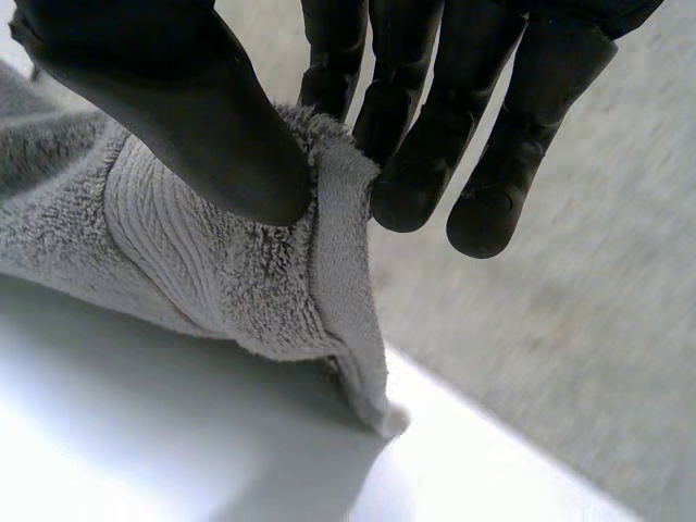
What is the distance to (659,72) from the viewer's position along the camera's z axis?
1.441 ft

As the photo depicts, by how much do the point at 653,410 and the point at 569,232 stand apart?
20.8 centimetres

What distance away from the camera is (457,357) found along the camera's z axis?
532mm

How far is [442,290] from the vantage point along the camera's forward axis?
0.536 m

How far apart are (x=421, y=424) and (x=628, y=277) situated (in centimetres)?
27.4

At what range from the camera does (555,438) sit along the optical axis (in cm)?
49.0

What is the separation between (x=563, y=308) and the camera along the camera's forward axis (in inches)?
18.99

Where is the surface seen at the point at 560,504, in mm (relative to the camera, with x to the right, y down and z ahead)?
(206, 235, 403)

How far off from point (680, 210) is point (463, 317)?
0.250m

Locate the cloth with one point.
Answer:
[218, 250]

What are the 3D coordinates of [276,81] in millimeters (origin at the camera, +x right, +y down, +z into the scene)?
(-97, -255, 617)

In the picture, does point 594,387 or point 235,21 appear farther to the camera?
point 235,21

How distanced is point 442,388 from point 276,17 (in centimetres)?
55.4

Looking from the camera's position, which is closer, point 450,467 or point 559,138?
point 450,467

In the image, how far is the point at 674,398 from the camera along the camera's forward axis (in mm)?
445

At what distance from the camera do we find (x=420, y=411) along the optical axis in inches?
17.17

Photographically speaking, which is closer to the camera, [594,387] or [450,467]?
[450,467]

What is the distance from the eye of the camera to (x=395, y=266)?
1.833 feet
